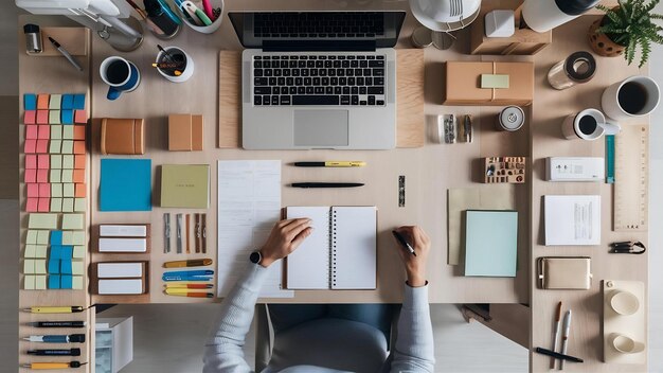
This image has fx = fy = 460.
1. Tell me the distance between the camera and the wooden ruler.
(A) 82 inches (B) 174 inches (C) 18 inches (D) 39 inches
(D) 39 inches
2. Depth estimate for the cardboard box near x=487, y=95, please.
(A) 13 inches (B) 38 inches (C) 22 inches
(B) 38 inches
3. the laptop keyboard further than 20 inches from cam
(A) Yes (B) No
(A) Yes
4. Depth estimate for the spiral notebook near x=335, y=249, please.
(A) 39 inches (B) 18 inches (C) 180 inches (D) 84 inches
(A) 39 inches
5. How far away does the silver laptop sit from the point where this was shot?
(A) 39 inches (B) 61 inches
(A) 39 inches
